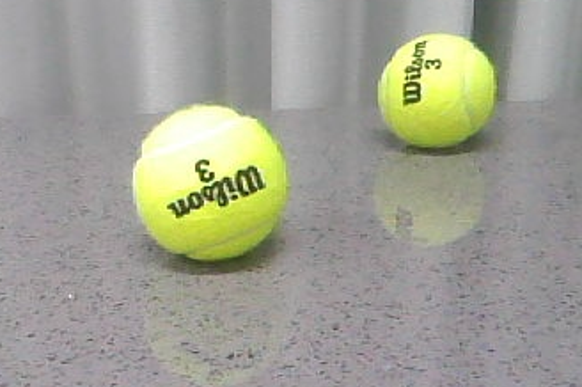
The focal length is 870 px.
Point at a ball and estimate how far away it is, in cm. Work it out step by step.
Location: (437, 82)
Opposite edges: (378, 90), (495, 90)
Size in the image = 495 - 378 = 117 px
Real size: about 6.8 cm
Depth = focal length * real size / size in the image = 870 * 6.8 / 117 = 50.6 cm
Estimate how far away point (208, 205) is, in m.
0.360
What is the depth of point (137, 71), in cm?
65.2
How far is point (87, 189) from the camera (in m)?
0.498
